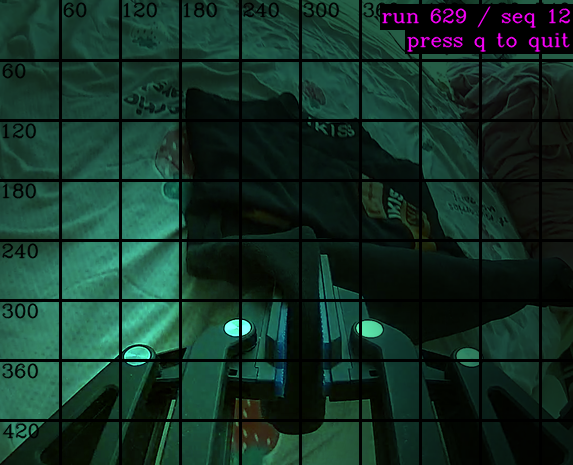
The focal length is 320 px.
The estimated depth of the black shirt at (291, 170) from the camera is 13.9 in.
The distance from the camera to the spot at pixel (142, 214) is 9.6 in.
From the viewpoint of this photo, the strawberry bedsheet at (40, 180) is 8.3 in away.
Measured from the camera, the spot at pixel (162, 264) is 9.4 in away.
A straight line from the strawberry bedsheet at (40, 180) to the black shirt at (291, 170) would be 10.2 in long.
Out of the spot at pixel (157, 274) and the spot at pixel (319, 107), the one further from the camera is the spot at pixel (319, 107).
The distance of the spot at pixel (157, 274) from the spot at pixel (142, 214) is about 2.0 in.
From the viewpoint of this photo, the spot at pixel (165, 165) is 11.1 in away.
